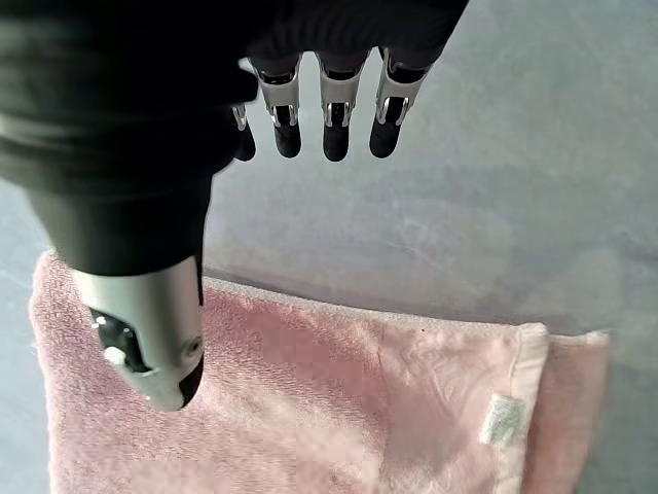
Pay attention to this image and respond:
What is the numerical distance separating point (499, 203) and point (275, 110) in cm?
17.0

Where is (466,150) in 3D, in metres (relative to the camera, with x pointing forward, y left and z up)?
(0.220, -0.103, 0.075)

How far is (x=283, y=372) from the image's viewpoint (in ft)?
0.665

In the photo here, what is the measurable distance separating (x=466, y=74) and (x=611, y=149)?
0.359ft

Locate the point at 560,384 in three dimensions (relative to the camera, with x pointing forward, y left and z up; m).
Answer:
(0.220, -0.168, -0.083)

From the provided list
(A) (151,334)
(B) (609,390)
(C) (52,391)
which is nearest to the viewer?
(A) (151,334)

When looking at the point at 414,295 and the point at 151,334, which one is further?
the point at 414,295

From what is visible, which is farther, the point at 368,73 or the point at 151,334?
the point at 368,73

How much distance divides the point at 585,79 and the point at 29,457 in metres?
0.518

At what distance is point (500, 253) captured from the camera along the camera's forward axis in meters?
0.229

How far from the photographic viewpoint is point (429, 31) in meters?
0.069

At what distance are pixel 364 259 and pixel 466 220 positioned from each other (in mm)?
75

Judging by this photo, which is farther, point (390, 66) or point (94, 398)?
point (94, 398)

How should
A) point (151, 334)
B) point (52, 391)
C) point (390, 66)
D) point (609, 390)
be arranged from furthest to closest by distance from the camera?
point (609, 390)
point (52, 391)
point (390, 66)
point (151, 334)

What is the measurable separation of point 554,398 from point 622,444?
0.099 metres

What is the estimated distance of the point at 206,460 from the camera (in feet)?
0.673

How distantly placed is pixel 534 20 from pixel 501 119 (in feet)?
0.204

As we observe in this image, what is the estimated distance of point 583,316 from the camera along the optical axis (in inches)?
9.18

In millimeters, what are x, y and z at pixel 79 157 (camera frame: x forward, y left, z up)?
(44, 32, 14)

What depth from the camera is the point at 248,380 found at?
201 millimetres

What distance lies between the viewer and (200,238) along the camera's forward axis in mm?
65

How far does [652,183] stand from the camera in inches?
8.53

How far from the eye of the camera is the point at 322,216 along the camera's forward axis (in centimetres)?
23.1
